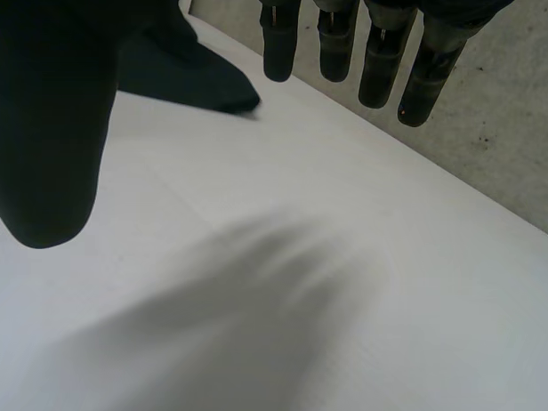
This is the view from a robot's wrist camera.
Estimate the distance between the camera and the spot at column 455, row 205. 51.5 centimeters
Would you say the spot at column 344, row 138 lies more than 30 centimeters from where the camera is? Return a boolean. True
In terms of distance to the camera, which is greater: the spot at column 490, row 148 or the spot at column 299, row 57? The spot at column 299, row 57
